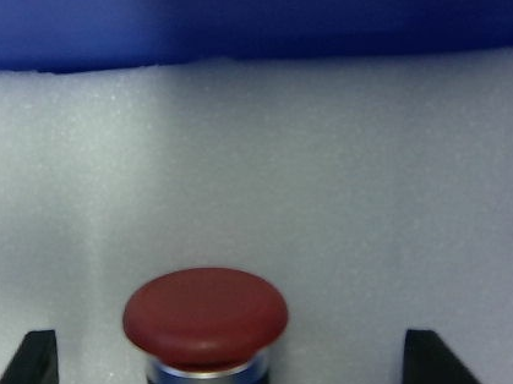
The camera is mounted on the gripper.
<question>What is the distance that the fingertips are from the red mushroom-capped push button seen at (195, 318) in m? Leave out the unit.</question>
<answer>0.041</answer>
